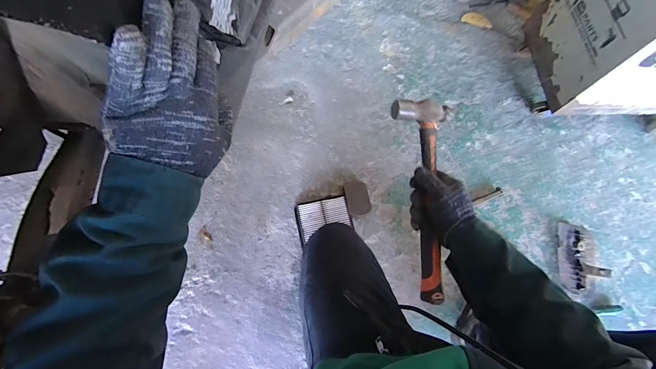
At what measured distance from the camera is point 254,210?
0.912m

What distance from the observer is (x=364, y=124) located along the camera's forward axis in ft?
3.384

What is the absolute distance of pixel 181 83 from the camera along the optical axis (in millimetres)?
263

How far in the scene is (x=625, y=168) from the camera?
1.035 metres

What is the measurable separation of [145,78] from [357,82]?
933 mm

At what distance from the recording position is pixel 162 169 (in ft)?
0.897

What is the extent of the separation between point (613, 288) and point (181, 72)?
1233mm

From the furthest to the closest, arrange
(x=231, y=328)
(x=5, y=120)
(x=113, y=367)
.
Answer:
(x=231, y=328) → (x=5, y=120) → (x=113, y=367)

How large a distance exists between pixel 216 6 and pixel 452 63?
1.025 meters

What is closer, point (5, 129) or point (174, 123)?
point (174, 123)

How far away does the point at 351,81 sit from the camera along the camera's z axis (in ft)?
3.576

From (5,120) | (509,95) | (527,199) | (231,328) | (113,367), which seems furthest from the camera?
(509,95)

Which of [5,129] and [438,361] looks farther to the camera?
[5,129]

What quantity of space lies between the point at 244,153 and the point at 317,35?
0.545 m

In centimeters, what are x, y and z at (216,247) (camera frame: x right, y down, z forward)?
(-31.9, 18.2, 87.9)

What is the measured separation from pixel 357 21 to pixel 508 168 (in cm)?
77.4

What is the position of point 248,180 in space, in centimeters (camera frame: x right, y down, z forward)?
(-24.5, -1.1, 93.6)

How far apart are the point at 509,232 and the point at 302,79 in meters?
0.838

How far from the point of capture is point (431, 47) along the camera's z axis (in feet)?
3.815

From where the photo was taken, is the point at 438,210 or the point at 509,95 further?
the point at 509,95

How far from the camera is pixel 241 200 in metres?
0.919

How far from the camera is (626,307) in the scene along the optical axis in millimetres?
885

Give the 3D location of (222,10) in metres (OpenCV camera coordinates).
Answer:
(-0.130, -0.214, 0.376)
